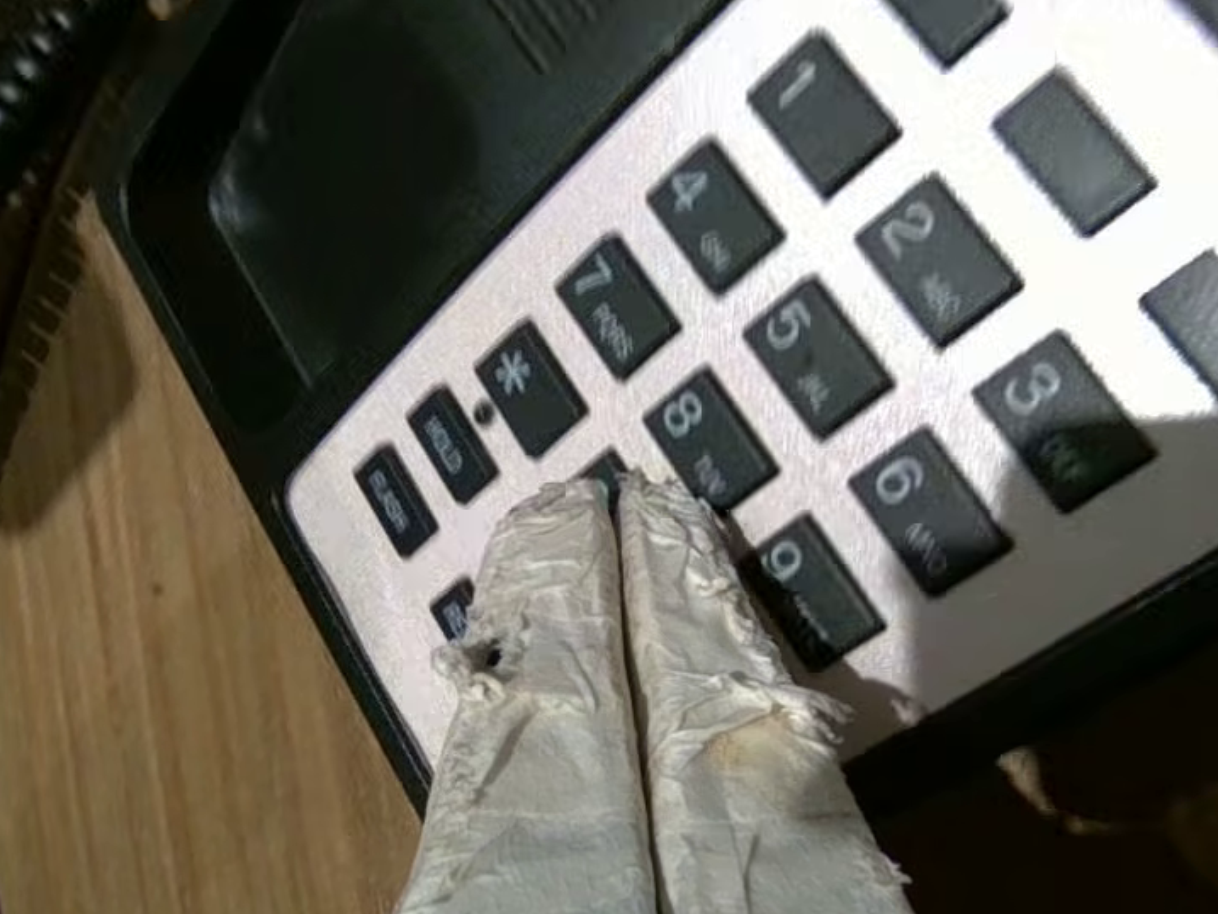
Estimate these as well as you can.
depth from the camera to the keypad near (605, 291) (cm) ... 13
